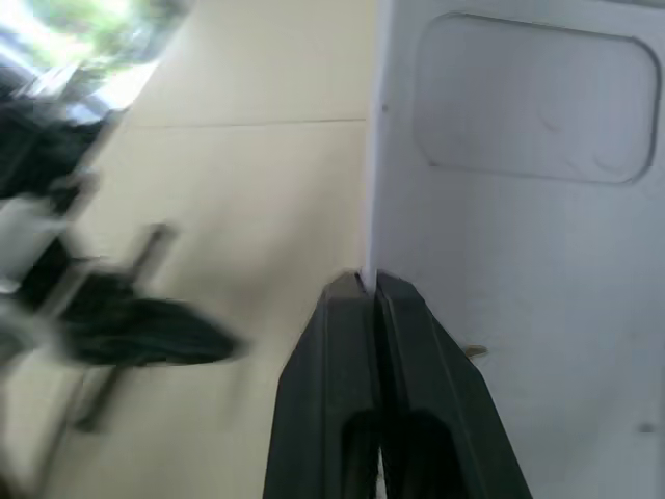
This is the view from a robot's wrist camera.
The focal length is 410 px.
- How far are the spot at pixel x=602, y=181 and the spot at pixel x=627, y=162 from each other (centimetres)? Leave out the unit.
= 1.1
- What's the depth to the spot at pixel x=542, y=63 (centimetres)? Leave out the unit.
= 11.7
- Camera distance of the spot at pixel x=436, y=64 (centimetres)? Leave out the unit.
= 11.2
